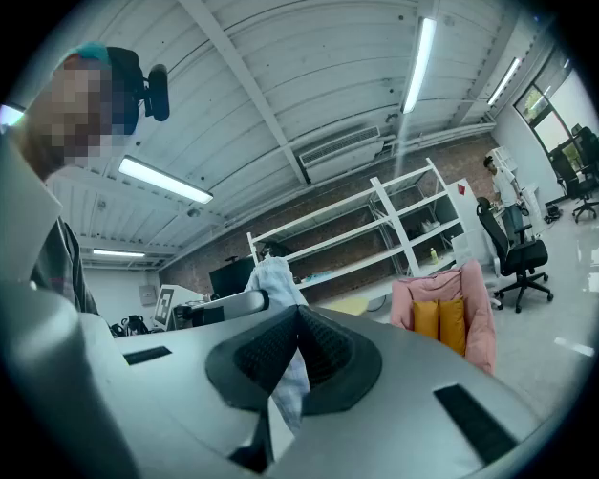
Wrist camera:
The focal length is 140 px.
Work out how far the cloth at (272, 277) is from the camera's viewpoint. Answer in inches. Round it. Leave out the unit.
7
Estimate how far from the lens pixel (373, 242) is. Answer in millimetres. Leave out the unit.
2241
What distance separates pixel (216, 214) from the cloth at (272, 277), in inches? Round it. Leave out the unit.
129
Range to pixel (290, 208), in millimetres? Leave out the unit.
2696
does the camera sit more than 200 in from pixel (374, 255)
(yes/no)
No
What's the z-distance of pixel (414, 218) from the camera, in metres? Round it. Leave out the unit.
2.06
